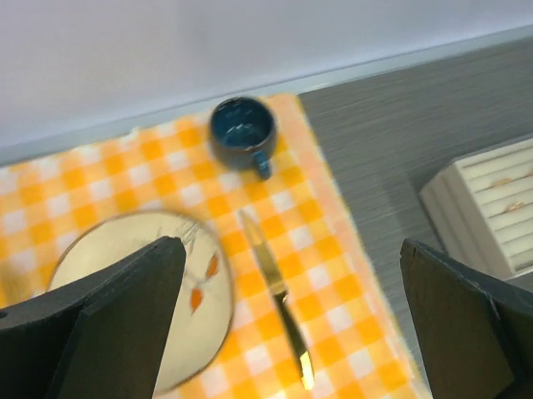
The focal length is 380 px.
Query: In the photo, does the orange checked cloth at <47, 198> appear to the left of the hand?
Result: yes
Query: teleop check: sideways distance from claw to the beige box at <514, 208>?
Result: right by 24 centimeters
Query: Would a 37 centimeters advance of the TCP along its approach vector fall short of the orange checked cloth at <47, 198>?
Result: no
